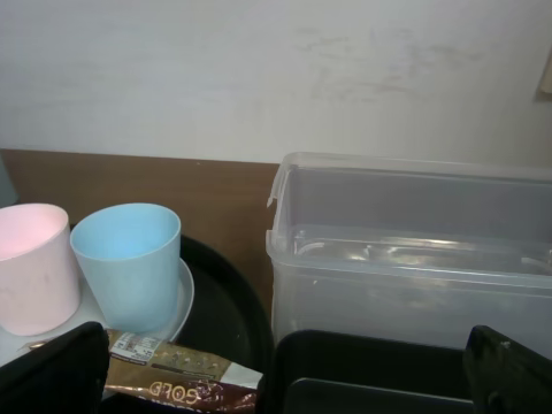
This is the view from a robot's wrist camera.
The depth of the light-blue cup at pixel (128, 265) is 25 centimetres.
The camera sees pixel (225, 66) at a depth of 56 centimetres.
Pixel (108, 74) and the pink cup at pixel (10, 270) differ in depth, and the closer of them is the pink cup at pixel (10, 270).
The z-distance from the camera to pixel (511, 308) is 24 centimetres.
